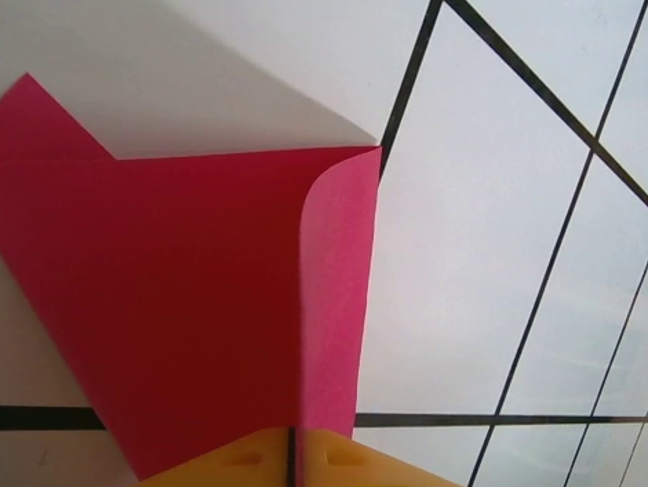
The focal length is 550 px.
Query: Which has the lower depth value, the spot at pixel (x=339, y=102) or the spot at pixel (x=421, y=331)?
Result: spot at pixel (x=339, y=102)
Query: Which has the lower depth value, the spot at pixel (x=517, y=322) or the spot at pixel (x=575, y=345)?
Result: spot at pixel (x=517, y=322)
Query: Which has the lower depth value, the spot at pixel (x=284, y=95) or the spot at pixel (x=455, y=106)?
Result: spot at pixel (x=284, y=95)
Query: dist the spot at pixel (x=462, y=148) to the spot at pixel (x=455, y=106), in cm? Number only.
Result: 1.1
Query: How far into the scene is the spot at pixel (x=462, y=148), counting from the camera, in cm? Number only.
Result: 14.0
